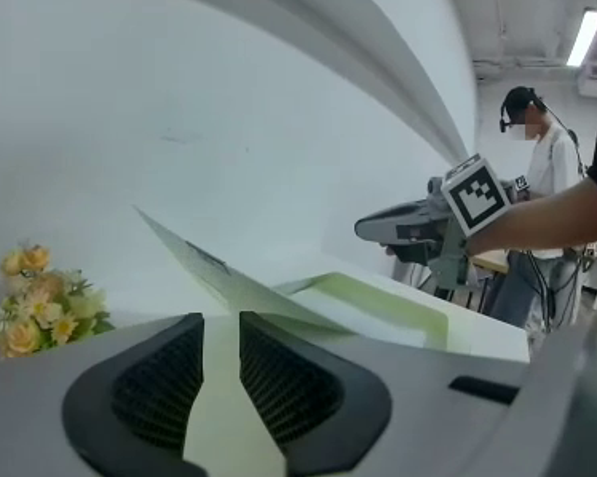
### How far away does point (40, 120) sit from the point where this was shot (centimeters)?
18.2cm

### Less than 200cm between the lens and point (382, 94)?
yes

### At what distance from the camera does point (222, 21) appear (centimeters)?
34.6cm

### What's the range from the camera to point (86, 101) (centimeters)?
22.5cm

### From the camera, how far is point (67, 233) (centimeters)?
26.4cm

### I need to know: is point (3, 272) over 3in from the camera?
yes

